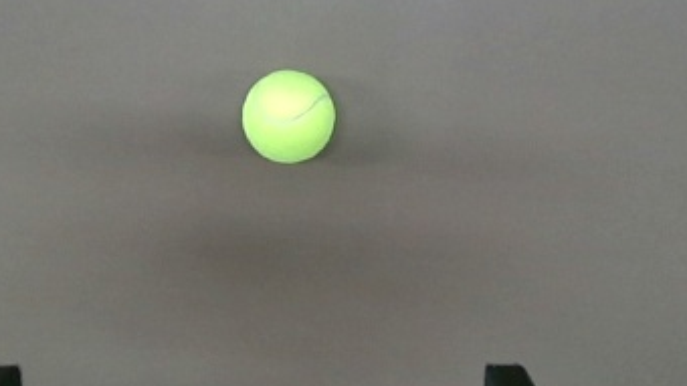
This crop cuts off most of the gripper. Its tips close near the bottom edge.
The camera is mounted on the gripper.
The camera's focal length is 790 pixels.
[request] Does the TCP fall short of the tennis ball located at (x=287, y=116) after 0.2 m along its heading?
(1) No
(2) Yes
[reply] (2) Yes
